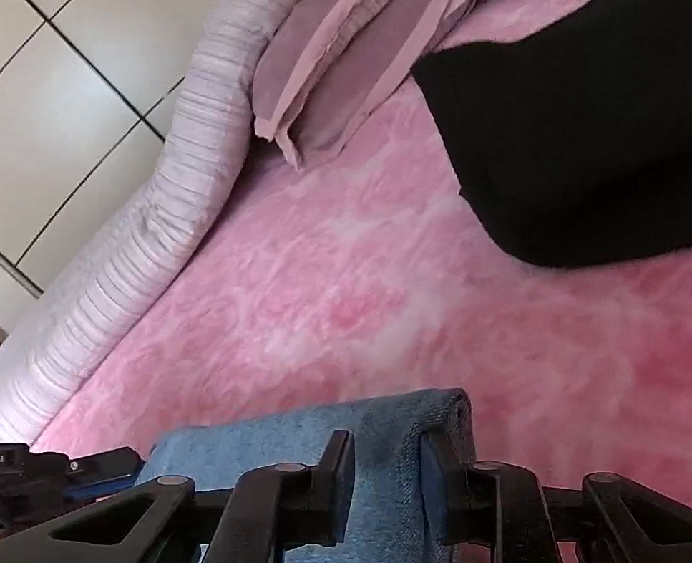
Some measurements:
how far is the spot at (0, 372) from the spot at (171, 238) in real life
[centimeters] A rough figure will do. The distance is about 58 cm.
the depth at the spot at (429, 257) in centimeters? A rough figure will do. The spot at (429, 257) sits about 40 cm away.
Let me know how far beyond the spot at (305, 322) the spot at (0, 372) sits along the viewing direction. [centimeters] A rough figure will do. 51 cm behind.
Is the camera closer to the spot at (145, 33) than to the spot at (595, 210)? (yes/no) No.
